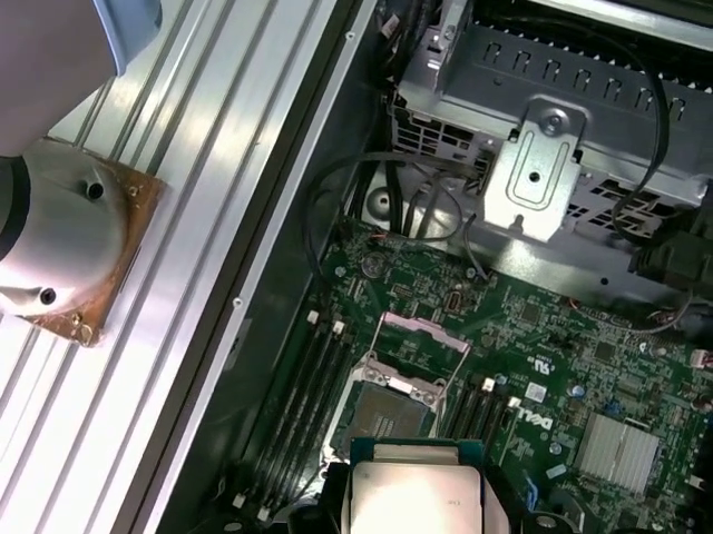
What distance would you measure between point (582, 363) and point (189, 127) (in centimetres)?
38.3

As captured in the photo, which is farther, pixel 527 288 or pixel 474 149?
pixel 527 288

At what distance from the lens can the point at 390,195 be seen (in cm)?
36.6

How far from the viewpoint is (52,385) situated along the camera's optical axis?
0.38 metres

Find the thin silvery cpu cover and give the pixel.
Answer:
(427, 330)

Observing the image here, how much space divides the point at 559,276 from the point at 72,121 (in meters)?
0.45

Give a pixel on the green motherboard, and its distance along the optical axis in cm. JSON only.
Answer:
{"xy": [558, 334], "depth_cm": 32.9}

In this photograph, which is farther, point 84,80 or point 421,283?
point 421,283

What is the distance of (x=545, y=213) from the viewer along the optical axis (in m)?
0.26

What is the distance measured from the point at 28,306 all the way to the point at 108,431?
4.74 inches

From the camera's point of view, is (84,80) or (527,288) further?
(527,288)

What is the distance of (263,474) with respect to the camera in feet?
1.09

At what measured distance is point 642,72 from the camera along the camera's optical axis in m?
0.27

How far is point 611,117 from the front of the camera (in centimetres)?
26.5

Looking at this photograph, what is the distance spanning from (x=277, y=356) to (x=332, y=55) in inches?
8.52

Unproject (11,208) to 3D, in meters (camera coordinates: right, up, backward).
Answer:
(-0.224, 0.041, -0.284)

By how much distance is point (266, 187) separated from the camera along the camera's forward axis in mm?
205

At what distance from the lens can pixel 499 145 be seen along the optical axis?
0.28m

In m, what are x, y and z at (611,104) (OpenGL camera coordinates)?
(0.154, 0.102, -0.266)
